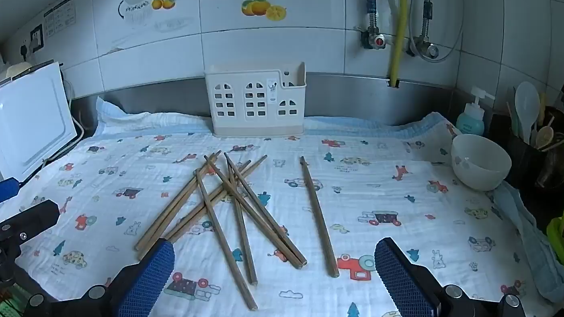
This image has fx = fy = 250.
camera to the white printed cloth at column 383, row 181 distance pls 36.1 cm.
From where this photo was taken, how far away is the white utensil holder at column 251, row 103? 46.3 cm.
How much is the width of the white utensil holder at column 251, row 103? 18.7 cm.
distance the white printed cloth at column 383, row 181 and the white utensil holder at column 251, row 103 27.8 cm.
